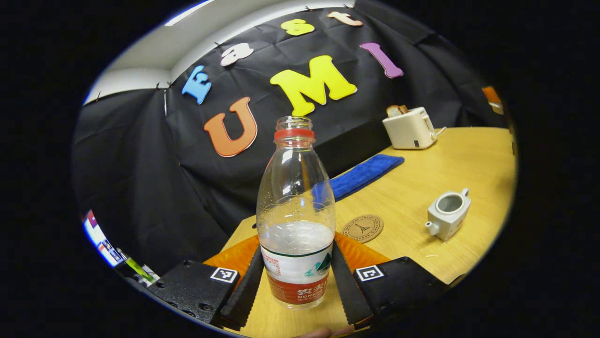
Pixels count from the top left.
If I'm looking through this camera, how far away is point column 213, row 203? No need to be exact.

~70 cm

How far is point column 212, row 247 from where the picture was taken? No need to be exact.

~61 cm

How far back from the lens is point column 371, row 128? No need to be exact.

~60 cm

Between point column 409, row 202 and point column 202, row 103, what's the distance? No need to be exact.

~103 cm

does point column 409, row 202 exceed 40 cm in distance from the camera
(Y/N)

N

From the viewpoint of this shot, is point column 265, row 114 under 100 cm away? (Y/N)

Y

